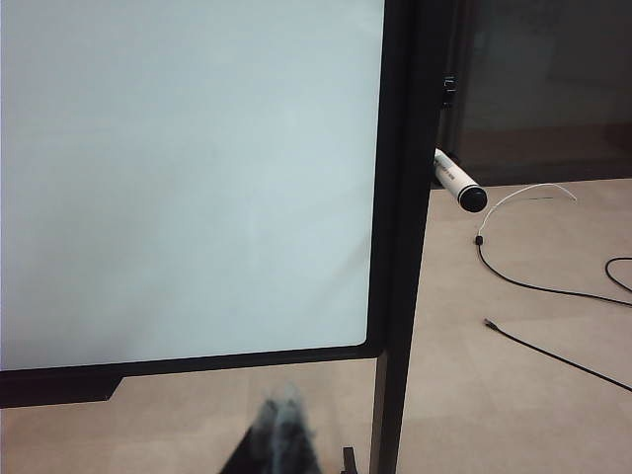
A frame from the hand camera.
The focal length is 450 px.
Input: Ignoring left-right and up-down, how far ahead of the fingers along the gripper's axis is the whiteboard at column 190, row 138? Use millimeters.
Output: ~212 mm
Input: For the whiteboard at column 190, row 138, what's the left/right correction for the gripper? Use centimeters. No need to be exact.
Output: 8 cm to the left
